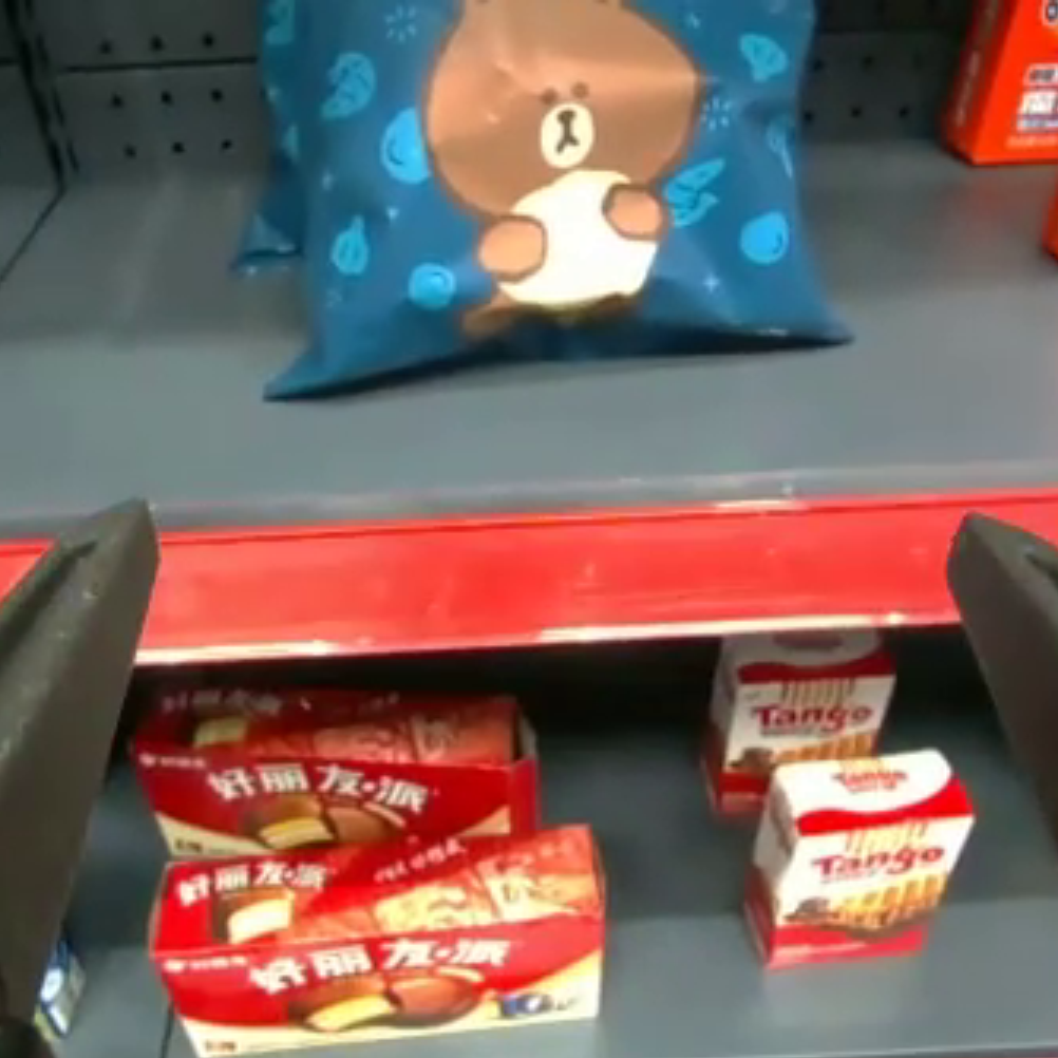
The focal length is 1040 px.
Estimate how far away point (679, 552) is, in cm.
31.2
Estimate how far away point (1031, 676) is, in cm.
10.4
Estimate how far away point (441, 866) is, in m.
0.570
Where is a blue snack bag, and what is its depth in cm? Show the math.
Position in the image: (549, 194)
Endpoints: (302, 199), (794, 151)
Span in the image = sqrt((794 - 302)^2 + (199 - 151)^2) = 494 px
Actual span: about 16.5 cm
Distance = focal length * actual span / span in the image = 1040 * 16.5 / 494 = 34.7 cm
